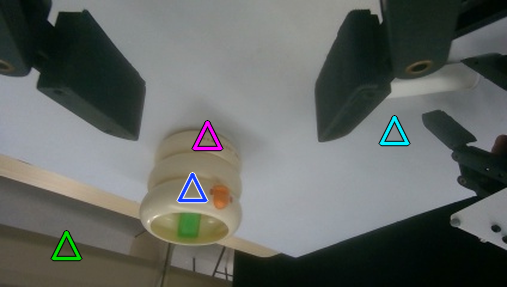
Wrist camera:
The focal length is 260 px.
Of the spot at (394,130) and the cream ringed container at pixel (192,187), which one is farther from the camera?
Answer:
spot at (394,130)
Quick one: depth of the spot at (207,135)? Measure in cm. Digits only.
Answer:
28.7
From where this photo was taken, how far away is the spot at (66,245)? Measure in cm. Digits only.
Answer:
135.5
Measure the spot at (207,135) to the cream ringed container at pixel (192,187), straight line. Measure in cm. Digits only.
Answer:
6.8
